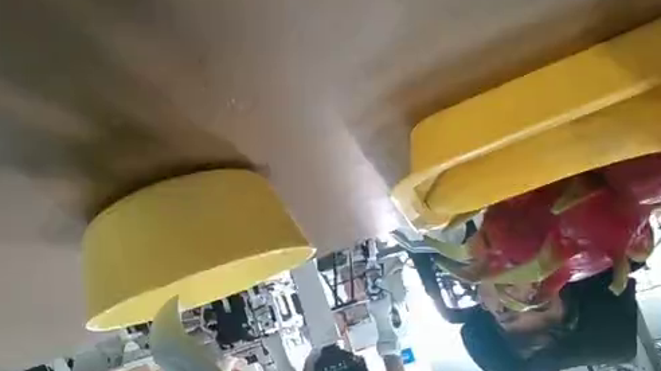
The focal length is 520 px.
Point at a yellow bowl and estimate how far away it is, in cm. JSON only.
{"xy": [199, 237], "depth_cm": 21.1}
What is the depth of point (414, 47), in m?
0.185
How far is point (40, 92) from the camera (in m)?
0.139
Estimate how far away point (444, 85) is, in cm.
23.0
